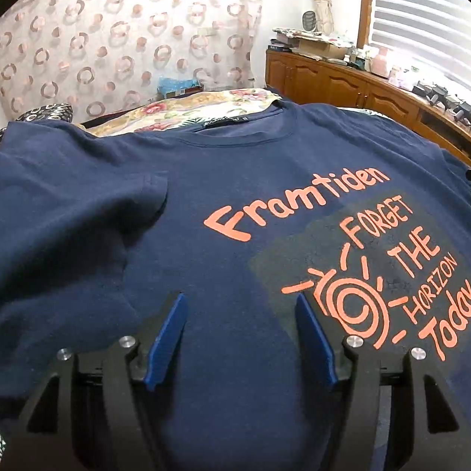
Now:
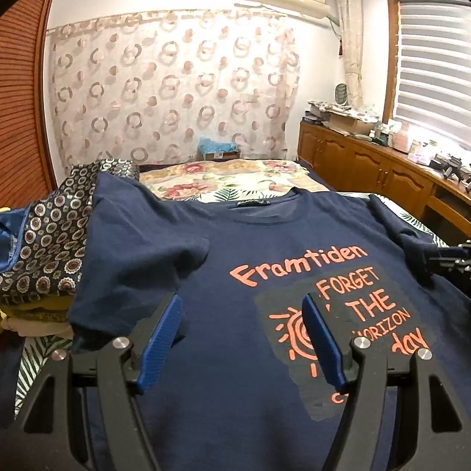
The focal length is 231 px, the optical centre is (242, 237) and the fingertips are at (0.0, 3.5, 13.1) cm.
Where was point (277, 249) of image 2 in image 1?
[271, 177]
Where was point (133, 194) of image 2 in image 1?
[50, 137]
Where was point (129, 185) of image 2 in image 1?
[47, 128]
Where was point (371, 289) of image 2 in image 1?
[409, 227]
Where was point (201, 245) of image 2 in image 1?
[154, 188]
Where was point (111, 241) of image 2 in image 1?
[0, 217]
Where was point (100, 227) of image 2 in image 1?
out of view
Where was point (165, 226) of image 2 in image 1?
[100, 171]
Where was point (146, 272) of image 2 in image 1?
[61, 252]
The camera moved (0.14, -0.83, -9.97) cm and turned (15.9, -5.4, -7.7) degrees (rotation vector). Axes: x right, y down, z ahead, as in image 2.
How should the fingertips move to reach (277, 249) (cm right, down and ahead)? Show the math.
Same point in image 1: (271, 177)
Lens distortion: small
Corrected for the turn = (271, 177) rotated by (-15.9, 5.4, 7.7) degrees = (296, 248)
Parallax in x = 296 - 277 = 19 px
Pixels from centre = 296 - 242 = 54 px
Depth = (focal length * move right - pixels from centre * move ahead) / parallax = (231 * 0.14 - 54 * (-9.97)) / 19 = (32.34 - (-538.38)) / 19 = 570.72 / 19 = 30.0 cm
Right of the camera = (x - centre x) * depth / focal length = (277 - 242) * 30.0 / 231 = 4.5 cm
Down from the camera = (y - centre y) * depth / focal length = (249 - 237) * 30.0 / 231 = 1.6 cm
From the fingertips = (right, down, depth) - fingertips = (4.5, 1.6, 30.0) - (0.0, 3.5, 13.1) = (4.5, -1.9, 16.9) cm
If I closed now, would that point be between the fingertips? no
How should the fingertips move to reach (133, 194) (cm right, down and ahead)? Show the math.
Same point in image 1: (50, 137)
Lens distortion: too large to triangulate
Estimated depth ~ 26.1 cm
Right of the camera ~ -13.6 cm
Down from the camera ~ -5.3 cm
From the fingertips = (right, down, depth) - fingertips = (-13.6, -5.3, 26.1) - (0.0, 3.5, 13.1) = (-13.6, -8.8, 13.0) cm
If I closed now, would that point be between the fingertips? no
